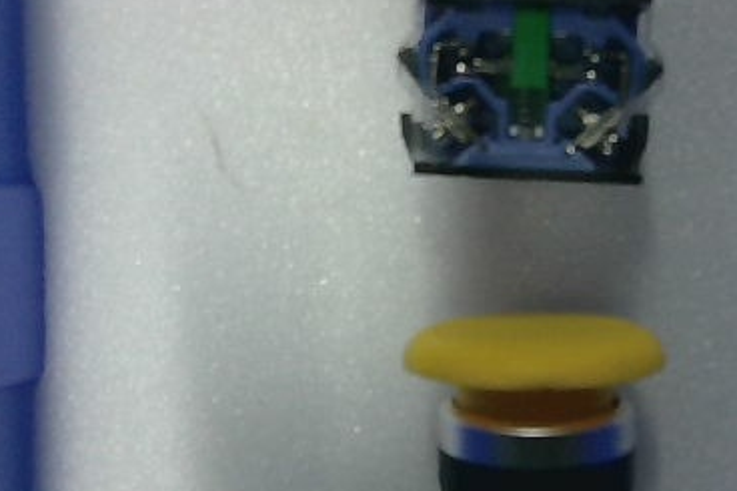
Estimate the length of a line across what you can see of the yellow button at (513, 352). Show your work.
Actual size ≈ 3.9 cm
Endpoints: (407, 352), (661, 352)
Size in the image = 661 - 407 = 254 px
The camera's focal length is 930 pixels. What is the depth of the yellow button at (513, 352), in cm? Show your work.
Depth = focal length × actual size / size in the image = 930 × 3.9 / 254 = 14.3 cm
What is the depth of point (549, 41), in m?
0.129
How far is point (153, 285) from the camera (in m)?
0.159
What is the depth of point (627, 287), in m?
0.159
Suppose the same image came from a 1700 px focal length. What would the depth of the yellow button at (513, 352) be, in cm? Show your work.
Depth = focal length × actual size / size in the image = 1700 × 3.9 / 254 = 26.1 cm
